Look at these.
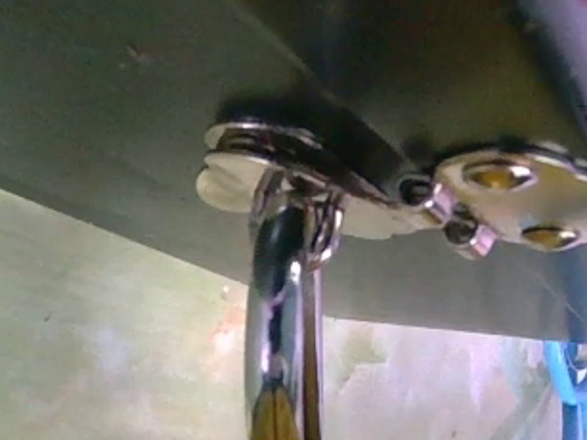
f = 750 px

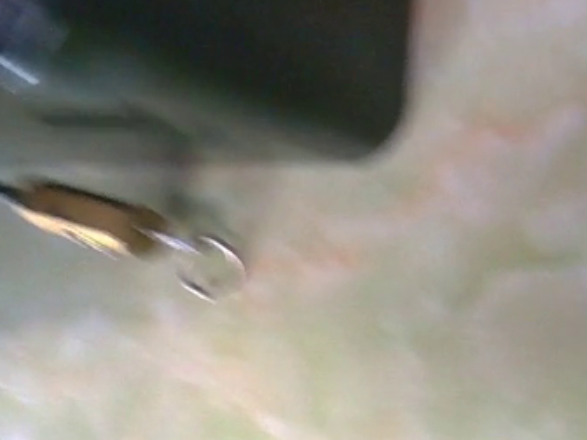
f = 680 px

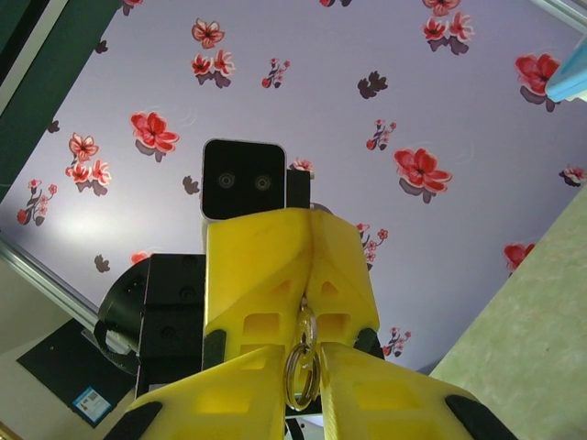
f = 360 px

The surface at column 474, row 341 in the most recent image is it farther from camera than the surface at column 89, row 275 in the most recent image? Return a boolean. false
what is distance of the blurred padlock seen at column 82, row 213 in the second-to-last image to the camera 17.1 cm
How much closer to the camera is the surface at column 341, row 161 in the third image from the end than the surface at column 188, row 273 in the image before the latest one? 11.1 cm
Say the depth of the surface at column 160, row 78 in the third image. 75.0 cm
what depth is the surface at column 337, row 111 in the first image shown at 6.2 cm
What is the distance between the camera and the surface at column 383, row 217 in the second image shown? 14.8 cm
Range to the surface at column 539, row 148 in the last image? 66.0 cm
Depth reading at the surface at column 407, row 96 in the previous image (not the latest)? 14.6 cm
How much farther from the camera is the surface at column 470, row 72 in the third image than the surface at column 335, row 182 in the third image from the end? 59.9 cm
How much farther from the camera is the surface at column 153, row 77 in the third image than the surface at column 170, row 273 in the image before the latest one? 56.5 cm
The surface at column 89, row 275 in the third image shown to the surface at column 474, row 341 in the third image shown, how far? 78.1 cm
